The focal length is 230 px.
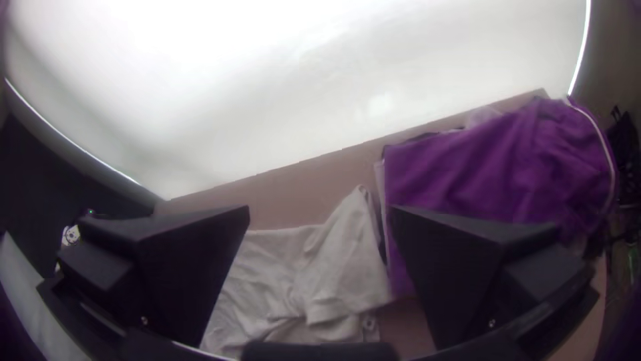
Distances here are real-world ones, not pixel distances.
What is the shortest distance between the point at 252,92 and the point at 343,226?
322 millimetres

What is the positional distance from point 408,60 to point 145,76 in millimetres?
570

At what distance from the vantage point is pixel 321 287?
0.298 meters

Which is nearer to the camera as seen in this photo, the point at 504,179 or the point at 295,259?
the point at 504,179

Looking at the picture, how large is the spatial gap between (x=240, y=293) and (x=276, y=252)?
0.122 metres

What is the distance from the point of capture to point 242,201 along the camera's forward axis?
470 millimetres

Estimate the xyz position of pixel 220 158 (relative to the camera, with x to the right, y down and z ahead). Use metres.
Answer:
(-0.317, 0.017, 0.676)

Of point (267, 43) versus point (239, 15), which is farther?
point (267, 43)

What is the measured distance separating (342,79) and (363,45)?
0.277 ft

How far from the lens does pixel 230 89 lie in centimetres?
44.7

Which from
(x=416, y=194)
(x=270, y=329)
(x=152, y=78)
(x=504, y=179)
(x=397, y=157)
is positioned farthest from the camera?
(x=152, y=78)

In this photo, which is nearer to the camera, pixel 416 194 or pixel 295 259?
pixel 416 194

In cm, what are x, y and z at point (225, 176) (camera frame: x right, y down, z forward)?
(-34.1, 8.1, 76.6)

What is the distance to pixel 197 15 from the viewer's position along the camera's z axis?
0.986ft

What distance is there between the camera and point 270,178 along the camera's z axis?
462mm

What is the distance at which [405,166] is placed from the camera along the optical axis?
0.787 feet

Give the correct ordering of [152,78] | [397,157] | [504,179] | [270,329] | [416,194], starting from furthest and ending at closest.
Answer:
[152,78]
[270,329]
[397,157]
[416,194]
[504,179]

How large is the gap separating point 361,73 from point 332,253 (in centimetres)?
32.0

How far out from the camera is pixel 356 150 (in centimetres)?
38.6

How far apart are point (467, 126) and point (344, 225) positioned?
0.741ft

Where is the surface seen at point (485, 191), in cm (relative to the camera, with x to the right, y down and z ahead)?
(14.7, 3.4, 16.5)

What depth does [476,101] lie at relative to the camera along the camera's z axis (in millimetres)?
437

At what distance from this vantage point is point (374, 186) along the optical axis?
1.108 ft
